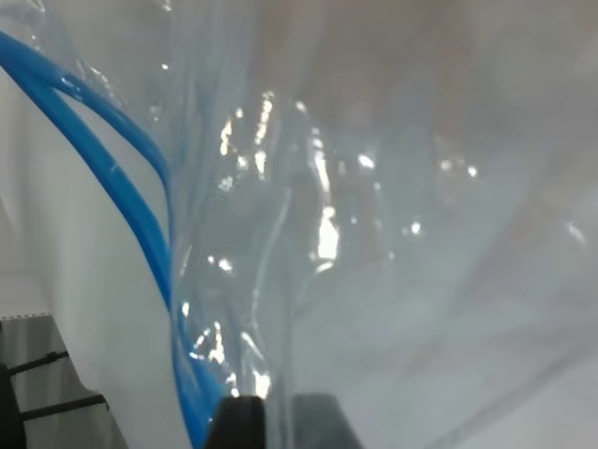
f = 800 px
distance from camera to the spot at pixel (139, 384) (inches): 17.8
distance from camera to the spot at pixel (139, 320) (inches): 17.6
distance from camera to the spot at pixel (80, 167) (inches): 21.6
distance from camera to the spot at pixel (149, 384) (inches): 17.1
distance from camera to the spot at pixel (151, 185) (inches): 16.1
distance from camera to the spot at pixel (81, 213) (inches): 21.6
